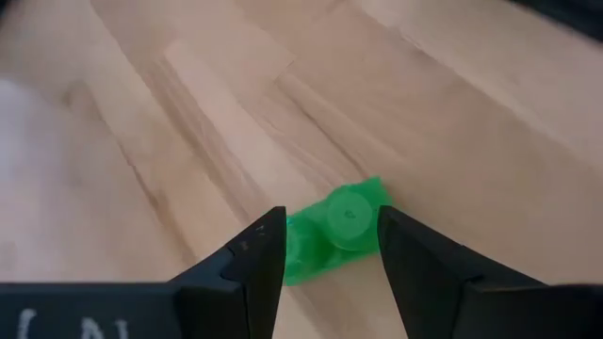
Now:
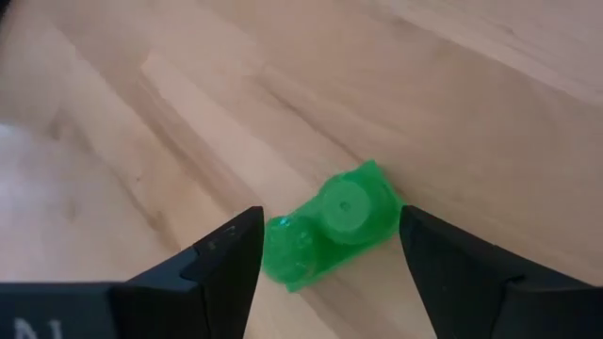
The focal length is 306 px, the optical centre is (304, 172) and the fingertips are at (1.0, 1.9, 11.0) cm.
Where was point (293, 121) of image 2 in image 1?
[308, 127]
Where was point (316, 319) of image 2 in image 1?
[301, 314]
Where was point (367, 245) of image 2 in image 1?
[363, 252]
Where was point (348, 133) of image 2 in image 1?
[357, 147]
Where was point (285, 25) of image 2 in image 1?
[312, 37]
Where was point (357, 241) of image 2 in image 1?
[355, 248]
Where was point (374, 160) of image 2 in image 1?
[379, 177]
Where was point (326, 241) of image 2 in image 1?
[326, 244]
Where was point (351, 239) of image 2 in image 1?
[350, 245]
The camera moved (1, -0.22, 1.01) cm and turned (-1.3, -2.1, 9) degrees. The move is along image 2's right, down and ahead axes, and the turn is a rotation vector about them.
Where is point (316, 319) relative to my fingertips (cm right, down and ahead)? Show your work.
Same point in image 1: (301, 314)
Lens distortion: small
With the camera's turn undone = (301, 314) rotated by (1.3, 2.1, -9) degrees = (334, 304)
Parallax in x = 334 - 316 = 18 px
Pixels from centre = 334 - 304 = 30 px
Depth = (focal length * move right - pixels from centre * move ahead) / parallax = (306 * 1 - 30 * 1.01) / 18 = (306 - 30.3) / 18 = 275.7 / 18 = 15.3 cm
Right of the camera = (x - centre x) * depth / focal length = (316 - 304) * 15.3 / 306 = 0.6 cm
Down from the camera = (y - centre y) * depth / focal length = (319 - 172) * 15.3 / 306 = 7.3 cm
From the fingertips = (right, down, depth) - fingertips = (0.6, 7.3, 15.3) - (1.0, 1.9, 11.0) = (-0.4, 5.4, 4.3) cm
Would closing now pinch that exact spot? no
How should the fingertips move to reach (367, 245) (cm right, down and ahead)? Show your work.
Same point in image 1: (363, 252)
Lens distortion: small
With the camera's turn undone = (363, 252) rotated by (1.3, 2.1, -9) degrees = (386, 234)
Parallax in x = 386 - 367 = 19 px
Pixels from centre = 386 - 304 = 82 px
Depth = (focal length * move right - pixels from centre * move ahead) / parallax = (306 * 1 - 82 * 1.01) / 19 = (306 - 82.82) / 19 = 223.18 / 19 = 11.7 cm
Right of the camera = (x - centre x) * depth / focal length = (367 - 304) * 11.7 / 306 = 2.4 cm
Down from the camera = (y - centre y) * depth / focal length = (245 - 172) * 11.7 / 306 = 2.8 cm
From the fingertips = (right, down, depth) - fingertips = (2.4, 2.8, 11.7) - (1.0, 1.9, 11.0) = (1.4, 0.9, 0.7) cm
Would closing now pinch that exact spot? maybe
